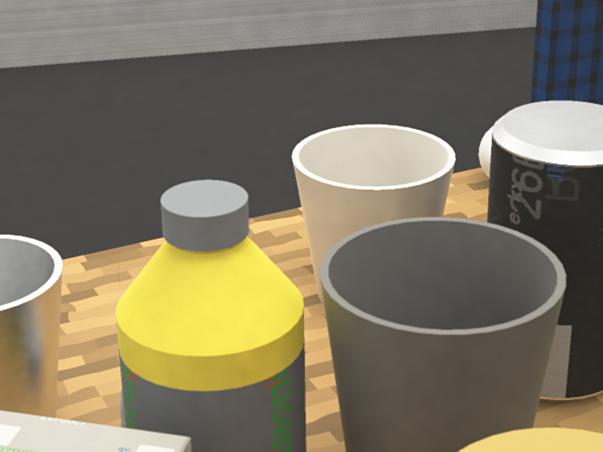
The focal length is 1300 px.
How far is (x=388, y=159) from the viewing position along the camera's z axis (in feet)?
2.214

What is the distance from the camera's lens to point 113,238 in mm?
2312

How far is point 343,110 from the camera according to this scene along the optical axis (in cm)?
284.9

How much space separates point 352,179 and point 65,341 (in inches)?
6.63

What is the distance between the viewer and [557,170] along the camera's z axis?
52.7cm

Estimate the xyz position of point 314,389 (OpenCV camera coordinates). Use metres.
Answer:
(0.006, 0.075, 0.592)

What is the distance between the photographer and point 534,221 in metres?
0.541

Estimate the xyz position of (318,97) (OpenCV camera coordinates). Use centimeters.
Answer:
(3.9, -29.0, 292.5)

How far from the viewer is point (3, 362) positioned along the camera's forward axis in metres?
0.520

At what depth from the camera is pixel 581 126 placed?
549 millimetres

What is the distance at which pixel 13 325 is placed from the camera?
1.685 ft

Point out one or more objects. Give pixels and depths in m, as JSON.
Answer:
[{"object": "can", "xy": [583, 219], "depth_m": 0.534}, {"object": "bottle", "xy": [214, 332], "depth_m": 0.438}]

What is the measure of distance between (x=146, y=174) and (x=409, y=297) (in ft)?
6.826

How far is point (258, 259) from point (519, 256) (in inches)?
4.06
